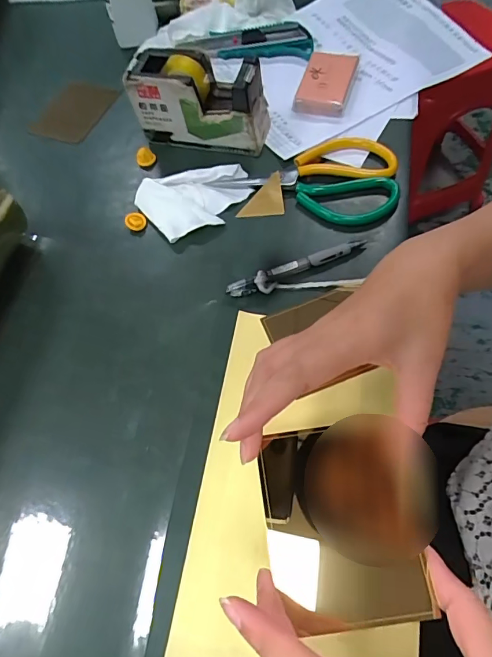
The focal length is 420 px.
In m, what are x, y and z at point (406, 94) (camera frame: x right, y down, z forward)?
(0.177, -0.258, 0.459)

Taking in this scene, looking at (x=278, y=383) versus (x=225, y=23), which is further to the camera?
(x=225, y=23)

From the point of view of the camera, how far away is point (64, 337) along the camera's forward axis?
1.193ft

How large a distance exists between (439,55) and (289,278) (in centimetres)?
34.6

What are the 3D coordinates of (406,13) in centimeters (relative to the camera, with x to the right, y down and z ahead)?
(19.4, -38.2, 50.6)

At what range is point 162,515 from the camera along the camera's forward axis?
0.312m

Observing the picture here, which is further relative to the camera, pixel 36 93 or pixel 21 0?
pixel 21 0

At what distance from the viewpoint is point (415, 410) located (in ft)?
0.765

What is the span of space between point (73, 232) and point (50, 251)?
1.24 inches

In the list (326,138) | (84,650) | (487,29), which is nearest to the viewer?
(84,650)

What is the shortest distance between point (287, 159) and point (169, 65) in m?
0.144

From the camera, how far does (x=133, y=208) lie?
0.431 m

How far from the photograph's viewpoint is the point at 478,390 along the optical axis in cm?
101.2

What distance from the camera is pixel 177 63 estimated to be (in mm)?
397

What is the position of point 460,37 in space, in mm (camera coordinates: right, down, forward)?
(253, -344, 492)

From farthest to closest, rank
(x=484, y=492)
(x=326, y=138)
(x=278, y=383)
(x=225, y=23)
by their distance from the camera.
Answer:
(x=225, y=23) → (x=326, y=138) → (x=484, y=492) → (x=278, y=383)

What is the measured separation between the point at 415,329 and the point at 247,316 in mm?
165

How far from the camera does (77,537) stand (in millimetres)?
305

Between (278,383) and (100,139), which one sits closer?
(278,383)

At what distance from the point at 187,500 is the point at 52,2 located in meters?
0.687

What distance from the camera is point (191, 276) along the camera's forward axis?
1.291 ft

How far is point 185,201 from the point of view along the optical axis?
414 mm

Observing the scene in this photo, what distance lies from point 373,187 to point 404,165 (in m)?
0.044
